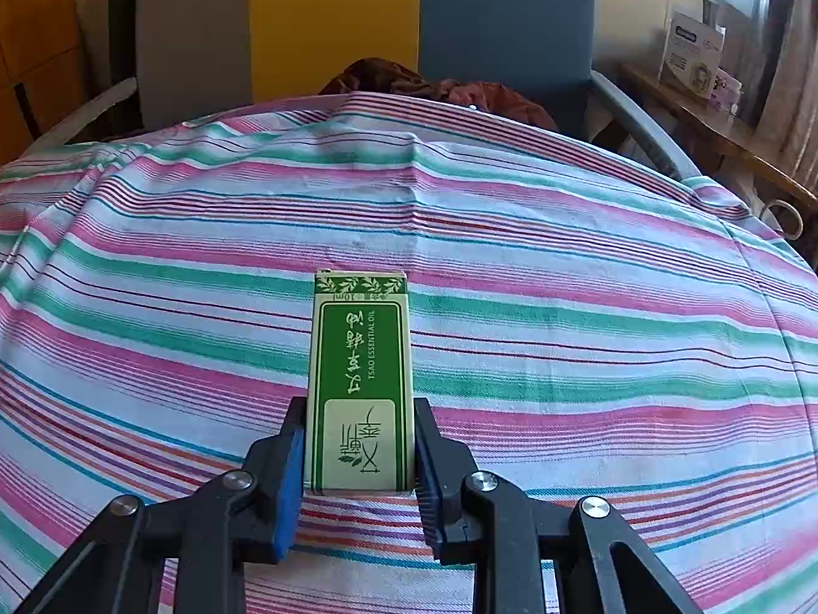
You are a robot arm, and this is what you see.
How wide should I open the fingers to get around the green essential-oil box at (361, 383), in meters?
0.030 m
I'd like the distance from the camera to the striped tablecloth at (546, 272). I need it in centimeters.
20.5 cm
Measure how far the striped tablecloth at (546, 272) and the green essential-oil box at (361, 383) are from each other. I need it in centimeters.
15.3 cm
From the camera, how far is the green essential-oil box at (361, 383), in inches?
4.3 in
